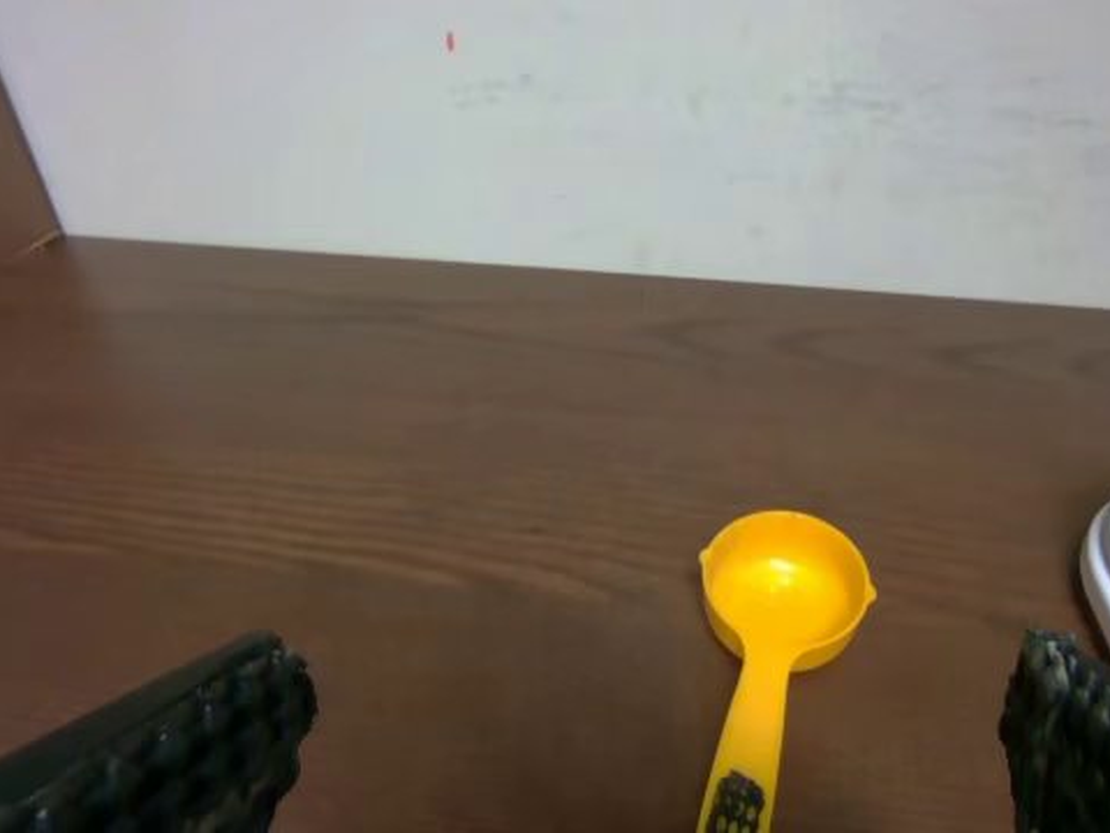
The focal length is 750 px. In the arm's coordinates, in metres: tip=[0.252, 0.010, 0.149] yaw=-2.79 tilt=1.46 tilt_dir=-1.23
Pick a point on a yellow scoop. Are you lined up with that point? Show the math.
Yellow scoop: pixel (789, 593)
Going straight down, the gripper lands: below the picture
Gap right in the picture ≈ 0.060 m
Gap up in the picture ≈ 0.162 m
Picture right, in the arm's axes = (cos(yaw), sin(yaw)) = (cos(-2.79), sin(-2.79)) = (-0.939, -0.344)
Picture up, in the arm's axes = (-sin(yaw), cos(yaw)) = (0.344, -0.939)
Move = gap right * picture right + gap up * picture up = 0.060 * (-0.939, -0.344) + 0.162 * (0.344, -0.939) = (-0.001, -0.173) m
New position = tip + move = (0.252, 0.010) + (-0.001, -0.173) = (0.251, -0.163) m
Length of the move = sqrt((-0.001)^2 + (-0.173)^2) = 0.173 m
Lined up (within 0.02 m)? 0.173 >= 0.02, so no
